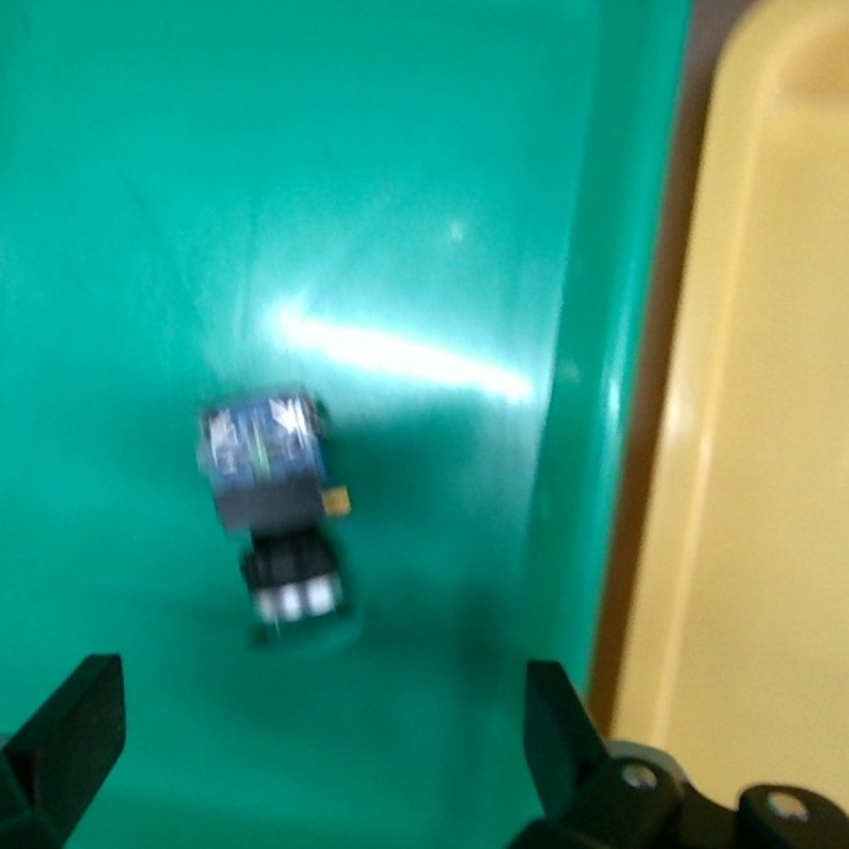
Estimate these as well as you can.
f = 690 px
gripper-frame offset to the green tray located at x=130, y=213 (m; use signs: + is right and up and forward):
-0.073, +0.124, +0.087
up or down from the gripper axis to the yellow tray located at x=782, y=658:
down
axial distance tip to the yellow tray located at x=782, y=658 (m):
0.061
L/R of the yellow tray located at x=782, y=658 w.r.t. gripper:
right
